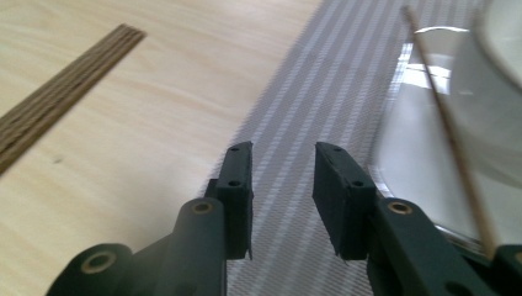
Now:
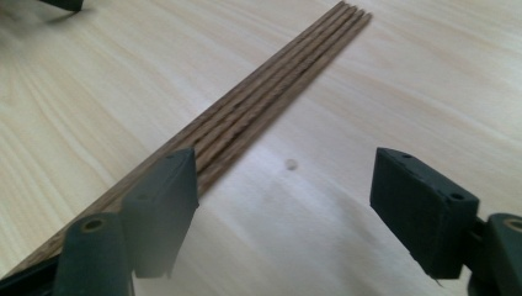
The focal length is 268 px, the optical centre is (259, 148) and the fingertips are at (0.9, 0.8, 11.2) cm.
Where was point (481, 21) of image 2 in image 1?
[226, 26]
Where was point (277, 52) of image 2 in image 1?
[58, 72]
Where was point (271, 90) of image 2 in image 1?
[46, 104]
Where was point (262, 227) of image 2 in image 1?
[24, 211]
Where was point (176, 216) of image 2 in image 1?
out of view
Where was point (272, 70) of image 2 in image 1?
[51, 88]
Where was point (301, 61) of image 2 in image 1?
[77, 77]
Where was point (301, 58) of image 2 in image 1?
[77, 75]
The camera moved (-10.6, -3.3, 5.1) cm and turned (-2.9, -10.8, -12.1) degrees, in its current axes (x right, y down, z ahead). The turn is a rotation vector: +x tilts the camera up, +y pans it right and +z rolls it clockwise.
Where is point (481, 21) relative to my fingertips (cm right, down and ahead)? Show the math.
Same point in image 1: (226, 26)
Lens distortion: small
With the camera's turn undone = (226, 26) rotated by (2.9, 10.8, 12.1) degrees = (305, 10)
Parallax in x = 305 - 481 = -176 px
Pixels from centre = 305 - 259 = 46 px
Depth = (focal length · move right - pixels from centre · move ahead) / parallax = (268 · (-10.6) - 46 · 5.1) / (-176) = (-2840.8 - 234.6) / (-176) = -3075.4 / (-176) = 17.5 cm
Right of the camera = (x - centre x) · depth / focal length = (481 - 259) · 17.5 / 268 = 14.5 cm
Down from the camera = (y - centre y) · depth / focal length = (21 - 148) · 17.5 / 268 = -8.3 cm
Offset = (right, down, depth) - fingertips = (14.5, -8.3, 17.5) - (0.9, 0.8, 11.2) = (13.6, -9.1, 6.3) cm
Is that point where the fingertips would close? no
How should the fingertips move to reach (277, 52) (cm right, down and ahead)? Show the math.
Same point in image 1: (58, 72)
Lens distortion: small
With the camera's turn undone = (58, 72) rotated by (2.9, 10.8, 12.1) degrees = (144, 34)
Parallax in x = 144 - 277 = -133 px
Pixels from centre = 144 - 259 = -115 px
Depth = (focal length · move right - pixels from centre · move ahead) / parallax = (268 · (-10.6) - (-115) · 5.1) / (-133) = (-2840.8 - (-586.5)) / (-133) = -2254.3 / (-133) = 16.9 cm
Right of the camera = (x - centre x) · depth / focal length = (277 - 259) · 16.9 / 268 = 1.1 cm
Down from the camera = (y - centre y) · depth / focal length = (52 - 148) · 16.9 / 268 = -6.1 cm
Offset = (right, down, depth) - fingertips = (1.1, -6.1, 16.9) - (0.9, 0.8, 11.2) = (0.2, -6.9, 5.7) cm
Is that point where the fingertips would close? no
